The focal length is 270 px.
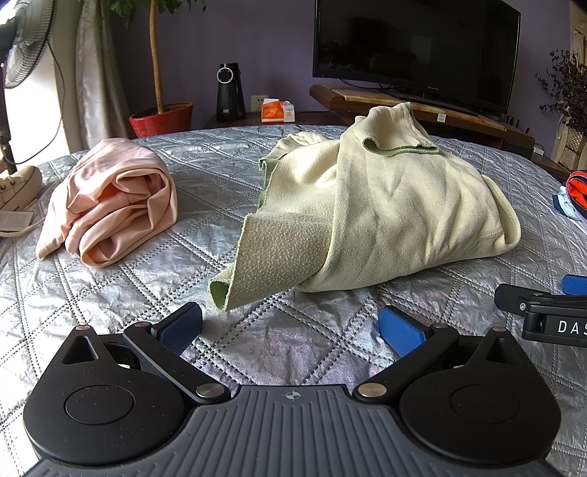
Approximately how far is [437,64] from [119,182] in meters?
1.141

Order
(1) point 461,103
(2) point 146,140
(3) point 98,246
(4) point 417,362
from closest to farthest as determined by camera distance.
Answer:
(4) point 417,362 → (3) point 98,246 → (2) point 146,140 → (1) point 461,103

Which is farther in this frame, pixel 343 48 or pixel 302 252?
pixel 343 48

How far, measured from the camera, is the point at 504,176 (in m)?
0.328

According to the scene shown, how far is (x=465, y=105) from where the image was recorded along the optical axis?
96.8 cm

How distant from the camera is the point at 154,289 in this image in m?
0.149

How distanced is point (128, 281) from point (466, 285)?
221mm

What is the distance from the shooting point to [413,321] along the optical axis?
0.359ft

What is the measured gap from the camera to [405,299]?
148 mm

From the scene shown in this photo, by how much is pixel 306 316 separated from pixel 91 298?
134 mm

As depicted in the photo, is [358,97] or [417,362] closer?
[417,362]

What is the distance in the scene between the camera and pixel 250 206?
224 millimetres

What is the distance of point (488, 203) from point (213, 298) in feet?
0.599

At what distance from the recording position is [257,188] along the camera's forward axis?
24.8cm

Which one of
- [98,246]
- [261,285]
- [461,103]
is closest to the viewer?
[261,285]

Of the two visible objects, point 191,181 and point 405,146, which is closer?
point 405,146

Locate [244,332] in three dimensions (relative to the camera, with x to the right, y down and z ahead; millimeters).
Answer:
(-24, 43, 130)

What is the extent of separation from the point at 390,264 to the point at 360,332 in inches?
1.50

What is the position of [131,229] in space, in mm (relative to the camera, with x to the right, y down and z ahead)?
(-121, -11, 180)

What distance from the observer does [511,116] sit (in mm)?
1078

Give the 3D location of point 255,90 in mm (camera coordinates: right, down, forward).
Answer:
(-161, -668, 1044)

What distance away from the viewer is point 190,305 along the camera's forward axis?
121 millimetres

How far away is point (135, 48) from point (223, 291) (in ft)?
4.129
